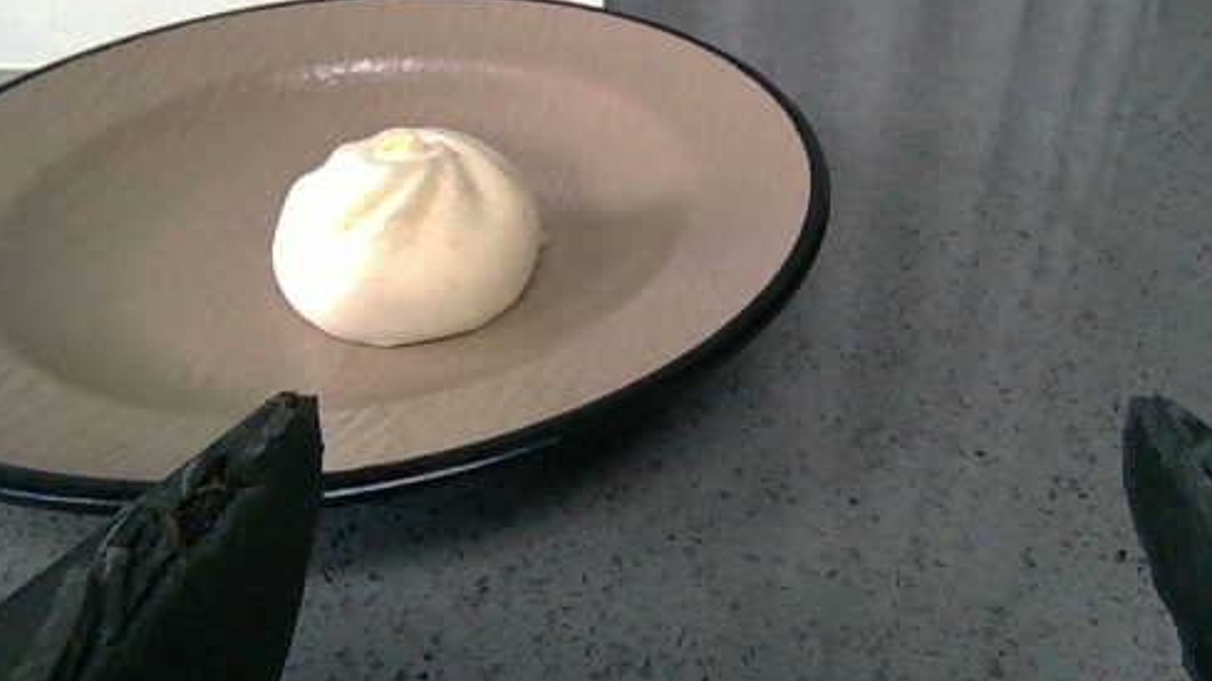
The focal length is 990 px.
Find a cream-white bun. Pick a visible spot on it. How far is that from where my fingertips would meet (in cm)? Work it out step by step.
Where the fingertips would meet: pixel (700, 424), depth ≈ 10.0 cm
Cream-white bun: pixel (410, 238), depth ≈ 20.9 cm
Ahead = object depth - fingertip depth = 20.9 - 10.0 = 10.9 cm
Right of the fingertips ≈ -5.3 cm
Down from the fingertips ≈ -1.5 cm
Distance = sqrt(ahead^2 + right^2 + down^2) = sqrt(10.9^2 + (-5.3)^2 + (-1.5)^2) = 12.2 cm
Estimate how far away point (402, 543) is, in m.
0.196
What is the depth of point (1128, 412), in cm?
23.0
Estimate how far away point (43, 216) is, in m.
0.247
